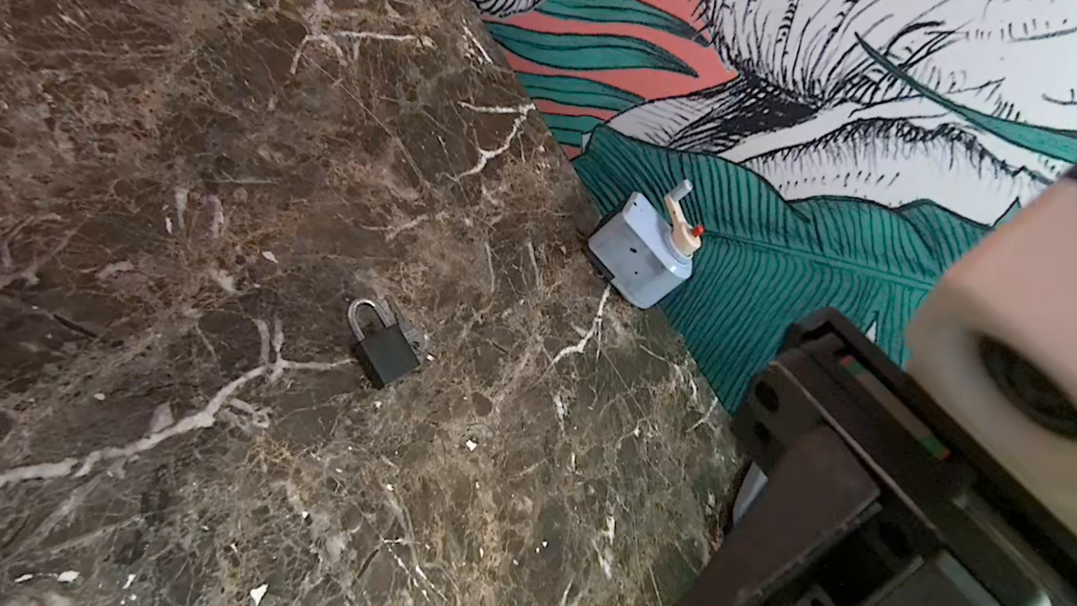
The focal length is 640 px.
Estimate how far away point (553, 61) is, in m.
0.699
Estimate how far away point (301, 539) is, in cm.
30.5
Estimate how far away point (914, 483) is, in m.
0.134
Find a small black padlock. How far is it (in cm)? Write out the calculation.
Pixel: (387, 354)
Edge pixels: (352, 302), (400, 376)
Size in pixels = √((400 − 352)² + (376 − 302)²) = 88 px
True size ≈ 5.2 cm
Depth = focal length × true size / size in pixels = 640 × 5.2 / 88 = 37.8 cm
